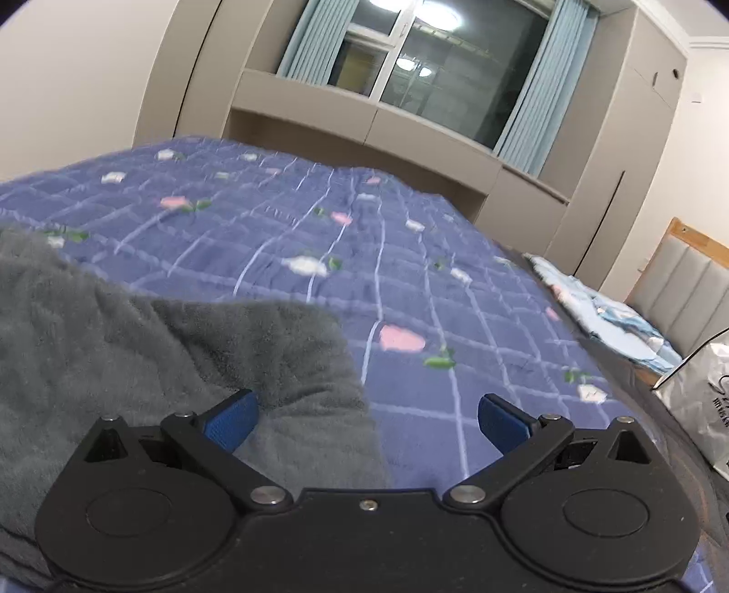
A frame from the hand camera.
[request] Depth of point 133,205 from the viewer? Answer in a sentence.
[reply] It's about 0.33 metres away.
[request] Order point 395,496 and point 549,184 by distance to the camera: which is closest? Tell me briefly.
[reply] Point 395,496, it seems.
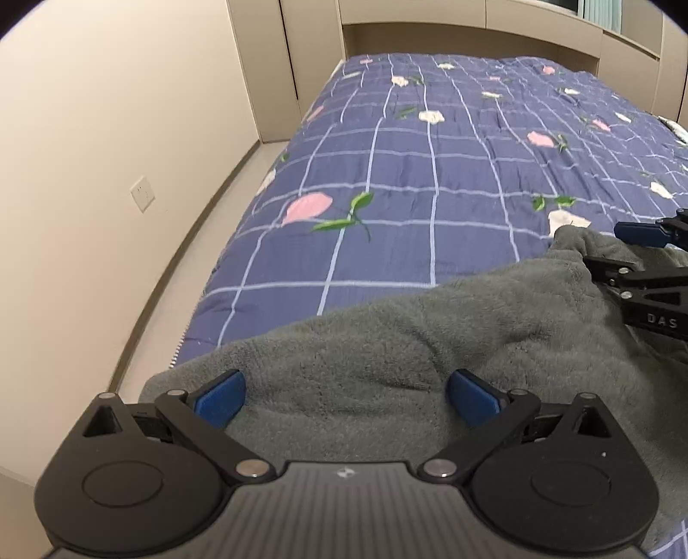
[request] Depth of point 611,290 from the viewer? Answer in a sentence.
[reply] It's about 0.16 metres away.
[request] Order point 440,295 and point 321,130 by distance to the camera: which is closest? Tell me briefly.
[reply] Point 440,295, it seems.
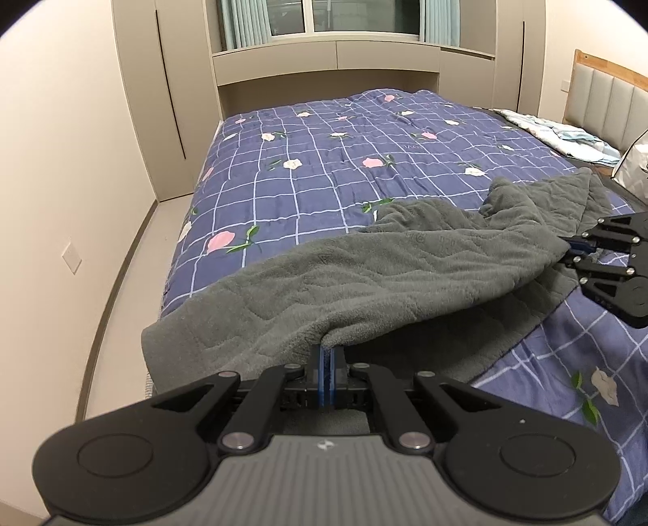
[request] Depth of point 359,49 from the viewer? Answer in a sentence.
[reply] It's about 1.33 metres away.
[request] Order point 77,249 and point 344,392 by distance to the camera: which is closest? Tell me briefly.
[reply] Point 344,392, it seems.
